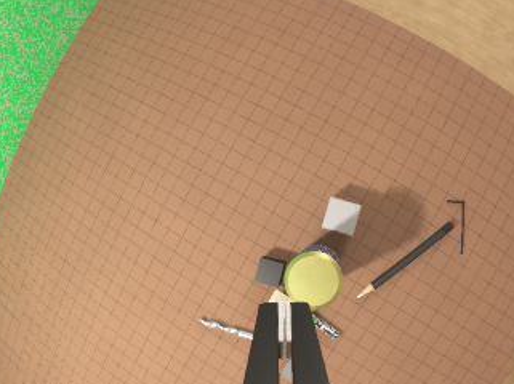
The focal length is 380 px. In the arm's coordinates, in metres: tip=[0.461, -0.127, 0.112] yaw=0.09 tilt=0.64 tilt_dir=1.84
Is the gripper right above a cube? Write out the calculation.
Cube: at (341, 216)
Spot straight below the gripper: (310, 260)
Gap right in the image ≈ 0.031 m
Gap up in the image ≈ 0.039 m
Image right, in the arm's axes = (cos(yaw), sin(yaw)) = (cos(0.09), sin(0.09)) = (0.996, 0.090)
Image up, in the arm's axes = (-sin(yaw), cos(yaw)) = (-0.090, 0.996)
Move = gap right · image right + gap up · image up = 0.031 · (0.996, 0.090) + 0.039 · (-0.090, 0.996) = (0.027, 0.042) m
Goal = tip + move = (0.461, -0.127) + (0.027, 0.042) = (0.488, -0.085) m
Distance to move = √(0.027² + 0.042²) = 0.050 m
Lined up (within 0.02 m)? 0.050 ≥ 0.02, so no
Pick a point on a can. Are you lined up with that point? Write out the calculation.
Can: at (314, 277)
Spot straight below the gripper: (310, 260)
Gap right in the image ≈ 0.003 m
Gap up in the image ≈ -0.015 m
Image right, in the arm's axes = (cos(yaw), sin(yaw)) = (cos(0.09), sin(0.09)) = (0.996, 0.090)
Image up, in the arm's axes = (-sin(yaw), cos(yaw)) = (-0.090, 0.996)
Move = gap right · image right + gap up · image up = 0.003 · (0.996, 0.090) + (-0.015) · (-0.090, 0.996) = (0.004, -0.015) m
Goal = tip + move = (0.461, -0.127) + (0.004, -0.015) = (0.465, -0.142) m
Distance to move = √(0.004² + (-0.015)²) = 0.016 m
Lined up (within 0.02 m)? 0.016 < 0.02, so yes
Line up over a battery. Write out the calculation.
Battery: at (325, 327)
Spot straight below the gripper: (310, 260)
Gap right in the image ≈ 0.010 m
Gap up in the image ≈ -0.095 m
Image right, in the arm's axes = (cos(yaw), sin(yaw)) = (cos(0.09), sin(0.09)) = (0.996, 0.090)
Image up, in the arm's axes = (-sin(yaw), cos(yaw)) = (-0.090, 0.996)
Move = gap right · image right + gap up · image up = 0.010 · (0.996, 0.090) + (-0.095) · (-0.090, 0.996) = (0.019, -0.094) m
Goal = tip + move = (0.461, -0.127) + (0.019, -0.094) = (0.480, -0.221) m
Distance to move = √(0.019² + (-0.094)²) = 0.096 m
Lined up already (within 0.02 m)? 0.096 ≥ 0.02, so no
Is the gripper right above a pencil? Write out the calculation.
Pencil: at (409, 258)
Spot straight below the gripper: (310, 260)
Gap right in the image ≈ 0.113 m
Gap up in the image ≈ -0.012 m
Image right, in the arm's axes = (cos(yaw), sin(yaw)) = (cos(0.09), sin(0.09)) = (0.996, 0.090)
Image up, in the arm's axes = (-sin(yaw), cos(yaw)) = (-0.090, 0.996)
Move = gap right · image right + gap up · image up = 0.113 · (0.996, 0.090) + (-0.012) · (-0.090, 0.996) = (0.114, -0.002) m
Goal = tip + move = (0.461, -0.127) + (0.114, -0.002) = (0.575, -0.129) m
Distance to move = √(0.114² + (-0.002)²) = 0.114 m
Lined up (within 0.02 m)? 0.114 ≥ 0.02, so no
